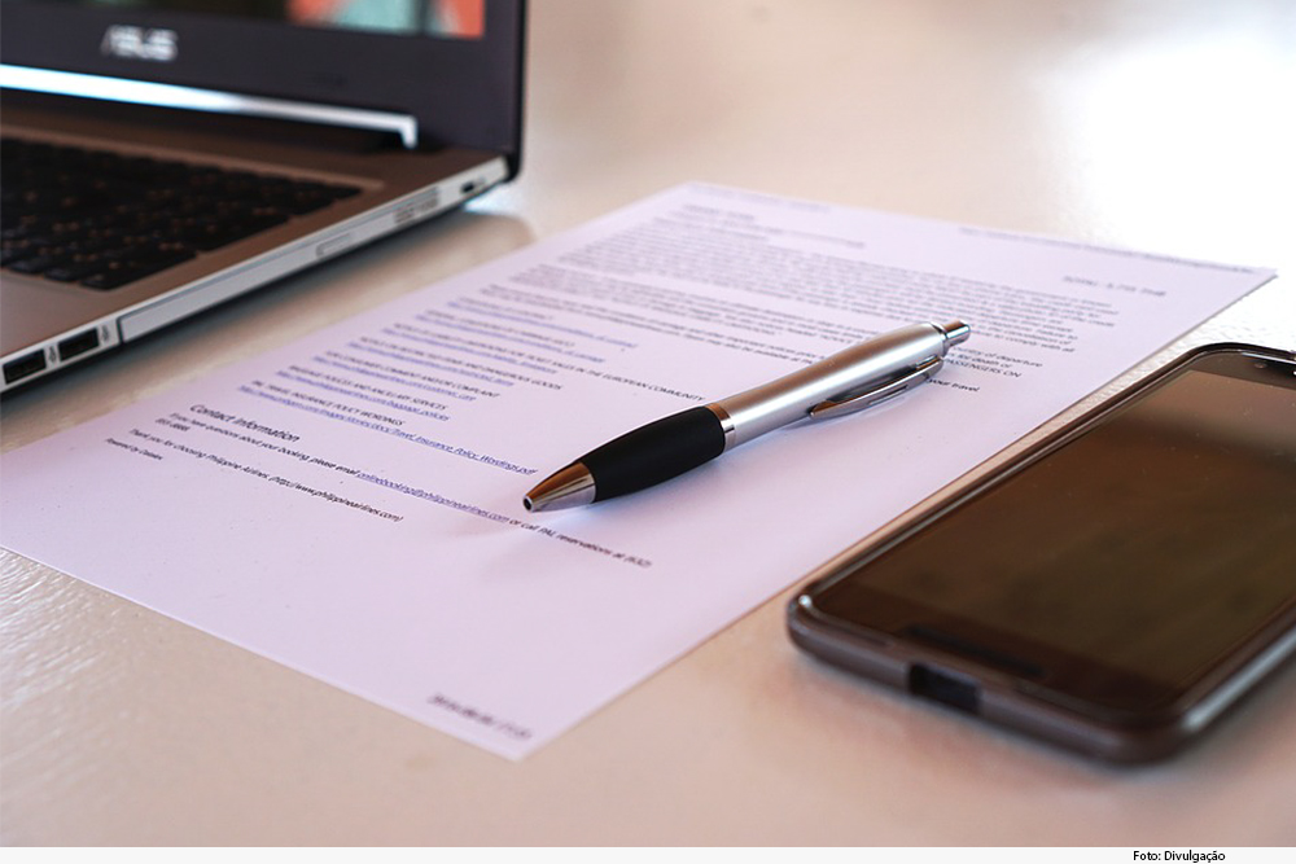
Ignore everything else; how wide is the pen barrel at [830, 381] in m? No need to be exact. Just the number. 0.01
Any idea how wide the ballpoint pen at [752, 415] is in m? No need to be exact. Just the number. 0.01
In this picture, how far from the camera is the pen clip at [876, 391] in m? No need to be exact. Just the number. 0.52
